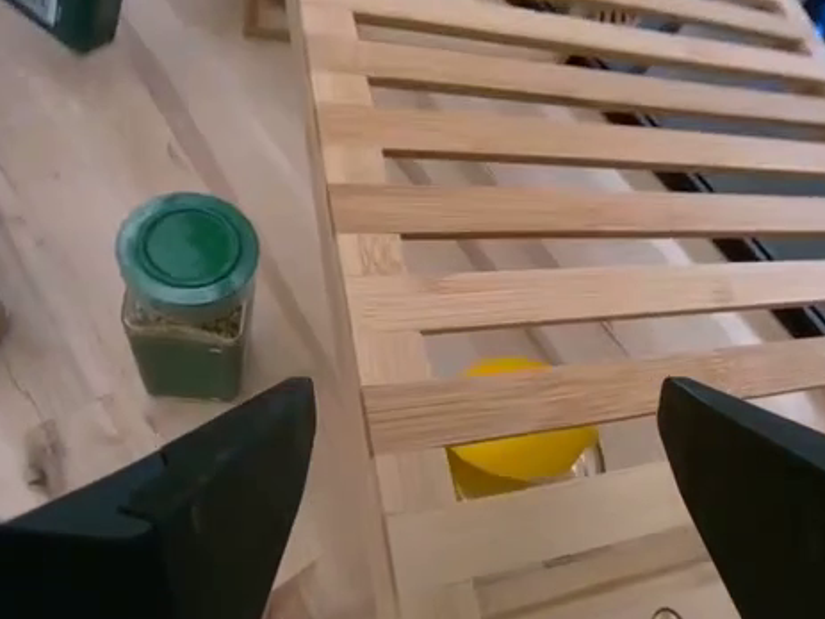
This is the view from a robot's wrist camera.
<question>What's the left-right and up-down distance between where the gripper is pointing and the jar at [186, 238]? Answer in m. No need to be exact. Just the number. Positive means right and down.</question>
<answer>[-0.10, -0.01]</answer>
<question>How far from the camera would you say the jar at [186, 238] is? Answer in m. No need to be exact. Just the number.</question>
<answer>0.20</answer>
